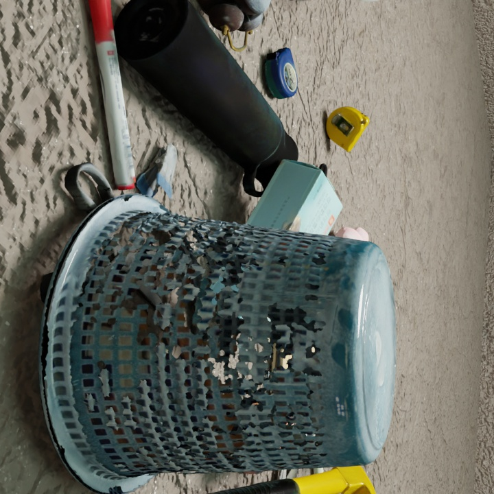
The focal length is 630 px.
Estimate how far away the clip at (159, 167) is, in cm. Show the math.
Opposite edges: (169, 144), (169, 197)
Actual span ~ 4.5 cm
Span in pixels = 197 - 144 = 53 px
Distance from the camera = focal length * actual span / span in pixels = 630 * 4.5 / 53 = 53.5 cm
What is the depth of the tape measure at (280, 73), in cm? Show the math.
Opposite edges: (277, 50), (286, 98)
Actual span ~ 5.9 cm
Span in pixels = sqrt((286 - 277)**2 + (98 - 50)**2) = 49 px
Distance from the camera = focal length * actual span / span in pixels = 630 * 5.9 / 49 = 75.9 cm
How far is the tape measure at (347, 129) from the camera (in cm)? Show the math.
Opposite edges: (355, 108), (332, 142)
Actual span ~ 6.0 cm
Span in pixels = sqrt((355 - 332)**2 + (142 - 108)**2) = 41 px
Distance from the camera = focal length * actual span / span in pixels = 630 * 6.0 / 41 = 92.2 cm
